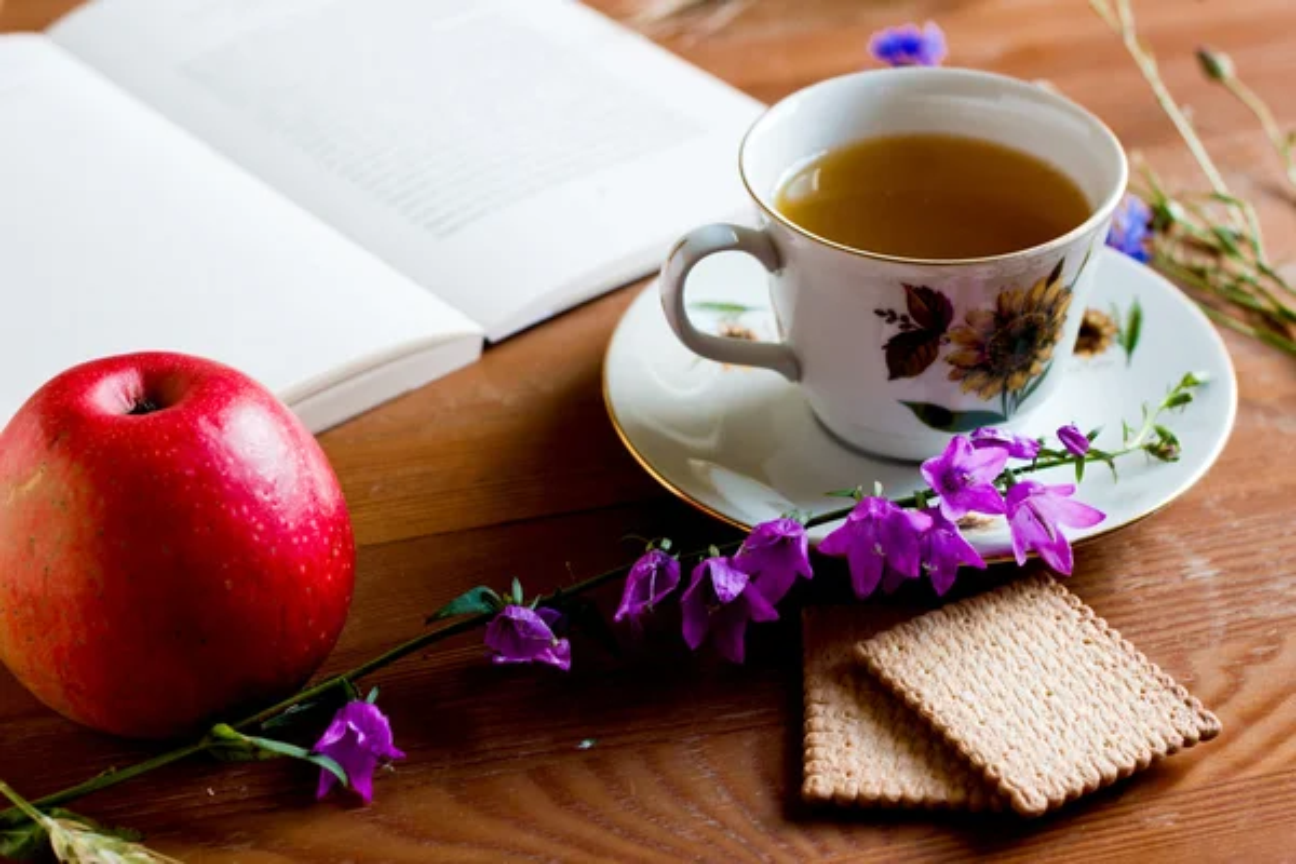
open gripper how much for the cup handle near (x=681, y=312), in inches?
1.0
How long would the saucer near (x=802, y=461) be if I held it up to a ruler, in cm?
14.3
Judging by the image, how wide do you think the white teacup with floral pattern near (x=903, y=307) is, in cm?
8.5
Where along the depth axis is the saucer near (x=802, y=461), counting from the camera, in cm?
48.6
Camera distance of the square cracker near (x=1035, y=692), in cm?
42.5
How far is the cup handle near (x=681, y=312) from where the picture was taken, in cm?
47.7
